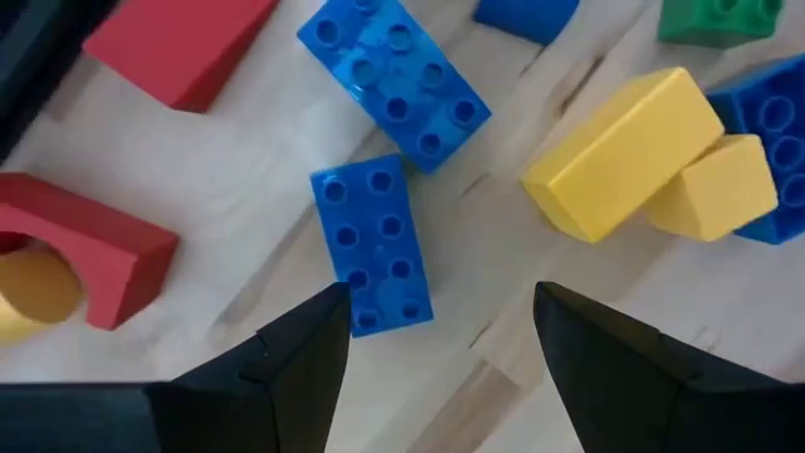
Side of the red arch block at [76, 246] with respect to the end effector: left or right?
left
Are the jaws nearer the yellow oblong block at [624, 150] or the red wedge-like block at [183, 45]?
yellow oblong block
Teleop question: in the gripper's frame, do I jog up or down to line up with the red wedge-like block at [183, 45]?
up
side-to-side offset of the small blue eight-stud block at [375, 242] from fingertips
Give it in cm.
2.1 to the left
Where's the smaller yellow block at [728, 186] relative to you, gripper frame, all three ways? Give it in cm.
10.6 to the right, 2.0 up, 4.6 forward
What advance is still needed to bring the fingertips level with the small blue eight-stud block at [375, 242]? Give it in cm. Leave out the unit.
3.9
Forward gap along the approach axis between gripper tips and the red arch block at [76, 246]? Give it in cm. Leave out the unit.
2.1
